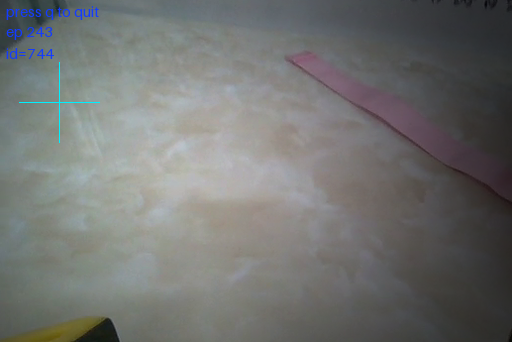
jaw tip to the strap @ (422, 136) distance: 229 mm.
